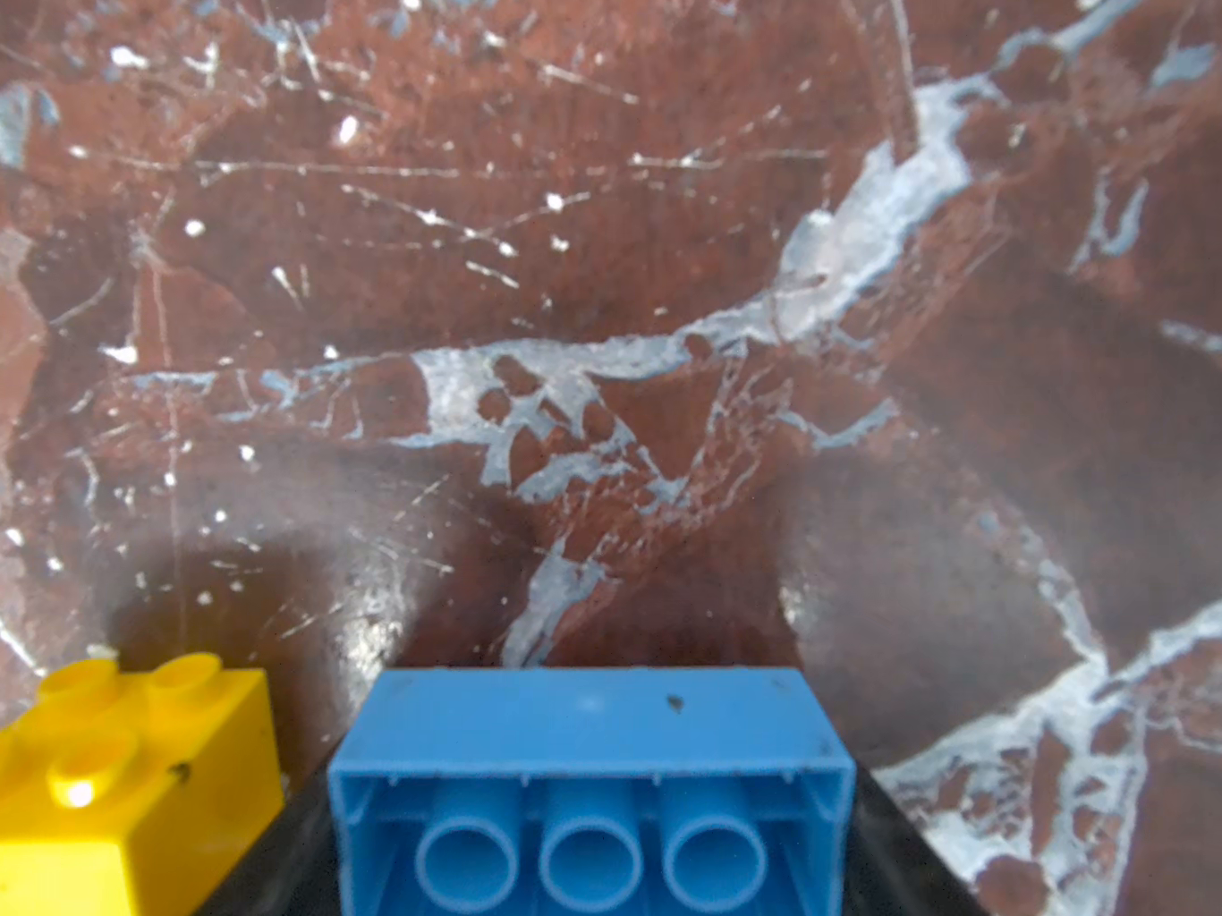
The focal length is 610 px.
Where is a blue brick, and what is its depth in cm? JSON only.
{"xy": [500, 835], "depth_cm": 7.5}
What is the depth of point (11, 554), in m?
0.095
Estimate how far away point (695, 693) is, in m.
0.087
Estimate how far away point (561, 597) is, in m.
0.096
